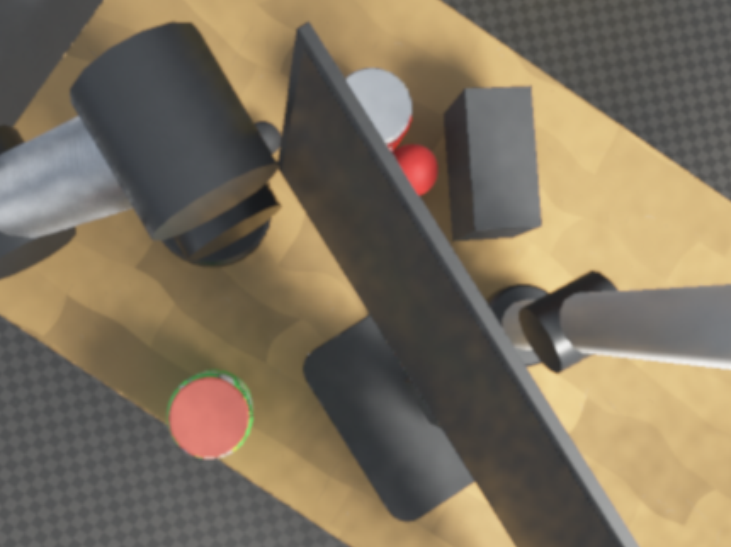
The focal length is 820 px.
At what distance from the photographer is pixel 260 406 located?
35.29 inches

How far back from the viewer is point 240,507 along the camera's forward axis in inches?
70.01

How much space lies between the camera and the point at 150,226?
53.9 cm

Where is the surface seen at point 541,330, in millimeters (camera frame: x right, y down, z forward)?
(158, 51, 750)

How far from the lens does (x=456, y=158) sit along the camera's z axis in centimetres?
90.4

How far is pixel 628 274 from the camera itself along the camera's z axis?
3.171 ft

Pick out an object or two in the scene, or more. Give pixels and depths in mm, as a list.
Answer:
- ball [417,165]: 884 mm
- jar [211,413]: 757 mm
- box [492,163]: 855 mm
- monitor [468,401]: 593 mm

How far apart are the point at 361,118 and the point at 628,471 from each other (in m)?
0.663

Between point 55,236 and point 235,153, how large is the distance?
29.9 cm

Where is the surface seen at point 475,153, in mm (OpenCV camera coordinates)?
(111, -122, 853)

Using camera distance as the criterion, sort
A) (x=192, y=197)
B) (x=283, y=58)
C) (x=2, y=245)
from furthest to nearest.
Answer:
1. (x=283, y=58)
2. (x=2, y=245)
3. (x=192, y=197)

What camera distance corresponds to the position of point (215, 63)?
0.550 metres

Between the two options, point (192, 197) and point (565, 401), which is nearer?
point (192, 197)

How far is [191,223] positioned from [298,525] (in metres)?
1.348

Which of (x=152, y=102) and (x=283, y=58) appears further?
(x=283, y=58)

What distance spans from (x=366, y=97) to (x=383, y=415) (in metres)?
0.340

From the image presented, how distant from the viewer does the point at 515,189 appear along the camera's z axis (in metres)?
0.856

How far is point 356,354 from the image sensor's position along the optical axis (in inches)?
35.66
